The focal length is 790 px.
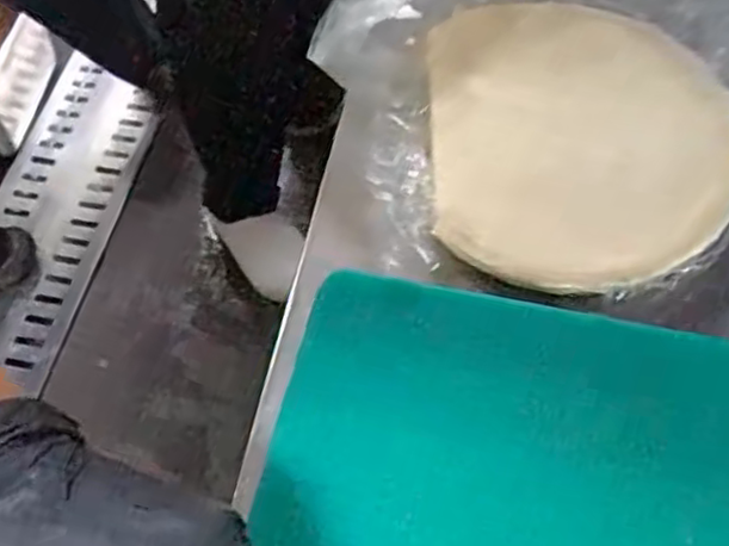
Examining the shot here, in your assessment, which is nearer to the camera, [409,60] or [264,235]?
[409,60]

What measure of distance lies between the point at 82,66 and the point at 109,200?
0.317m

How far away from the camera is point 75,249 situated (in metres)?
1.460

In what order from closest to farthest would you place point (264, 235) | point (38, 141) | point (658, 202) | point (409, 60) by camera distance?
point (658, 202), point (409, 60), point (264, 235), point (38, 141)

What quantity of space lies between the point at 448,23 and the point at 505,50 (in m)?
0.037

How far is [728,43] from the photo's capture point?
451 millimetres

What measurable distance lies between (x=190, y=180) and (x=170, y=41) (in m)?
0.262

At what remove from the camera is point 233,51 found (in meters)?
1.299

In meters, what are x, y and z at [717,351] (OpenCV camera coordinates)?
(0.148, 0.033, 0.328)

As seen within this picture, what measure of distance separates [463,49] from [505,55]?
0.081ft

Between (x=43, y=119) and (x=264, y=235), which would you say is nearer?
(x=264, y=235)

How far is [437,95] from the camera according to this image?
427 mm

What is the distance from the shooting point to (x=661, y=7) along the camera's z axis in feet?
1.543

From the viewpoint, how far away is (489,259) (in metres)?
0.368

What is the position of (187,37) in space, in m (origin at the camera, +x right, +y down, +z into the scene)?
(-0.288, -0.385, 1.299)

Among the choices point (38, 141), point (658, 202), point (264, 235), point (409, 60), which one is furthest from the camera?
point (38, 141)

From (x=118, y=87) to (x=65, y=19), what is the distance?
345 millimetres

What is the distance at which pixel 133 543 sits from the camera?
22.4 centimetres

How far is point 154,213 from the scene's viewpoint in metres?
1.470

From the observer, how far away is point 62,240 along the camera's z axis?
1471mm

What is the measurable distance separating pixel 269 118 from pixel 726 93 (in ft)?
3.410

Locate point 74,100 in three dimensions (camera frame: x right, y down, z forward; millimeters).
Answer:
(-585, -348, 1608)

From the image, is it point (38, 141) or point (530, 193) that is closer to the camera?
point (530, 193)
